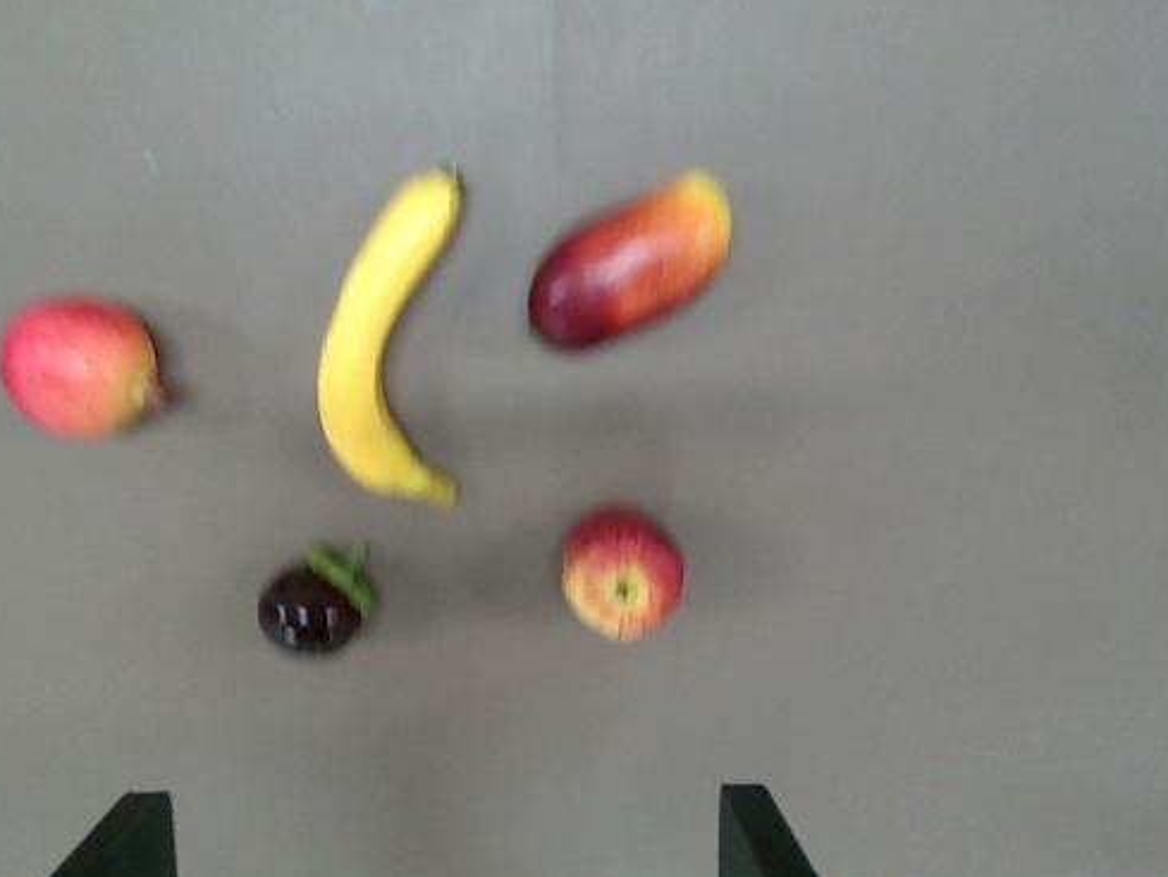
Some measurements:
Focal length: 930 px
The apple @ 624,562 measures 67 mm across.
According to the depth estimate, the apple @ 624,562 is 516 mm from the camera.
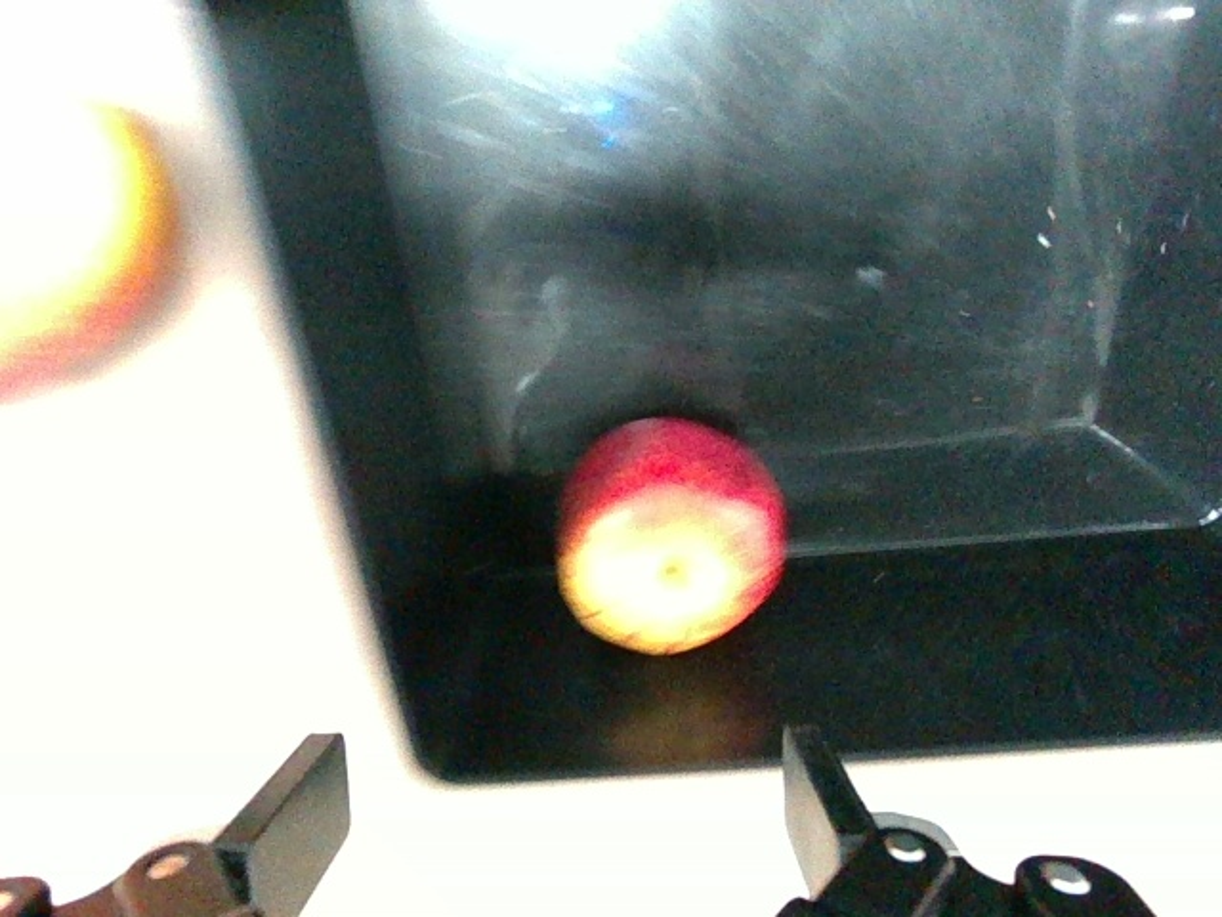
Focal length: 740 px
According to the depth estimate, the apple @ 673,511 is 225 mm from the camera.
